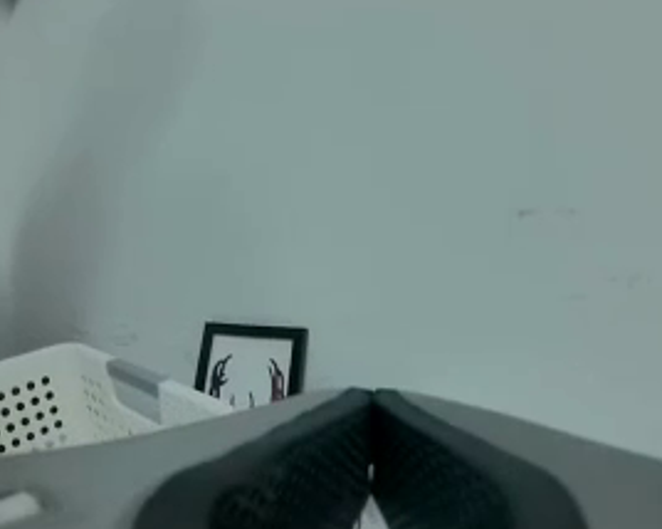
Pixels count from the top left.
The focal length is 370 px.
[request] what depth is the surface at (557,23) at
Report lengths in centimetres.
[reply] 34.0 cm or so.
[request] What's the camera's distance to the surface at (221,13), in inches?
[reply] 18.4 in.
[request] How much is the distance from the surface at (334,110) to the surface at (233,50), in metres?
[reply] Around 0.183 m.
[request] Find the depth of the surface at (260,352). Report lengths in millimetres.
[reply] Roughly 501 mm.
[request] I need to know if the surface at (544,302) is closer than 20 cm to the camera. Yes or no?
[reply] no
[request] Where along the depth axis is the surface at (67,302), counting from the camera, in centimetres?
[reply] Roughly 65.5 cm from the viewpoint.
